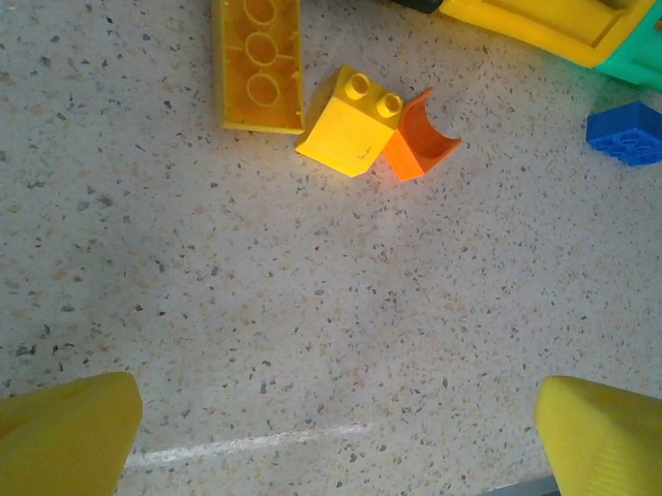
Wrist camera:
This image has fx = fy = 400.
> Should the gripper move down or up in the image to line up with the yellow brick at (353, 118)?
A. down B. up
B.
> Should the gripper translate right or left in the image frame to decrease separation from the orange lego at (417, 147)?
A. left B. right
B.
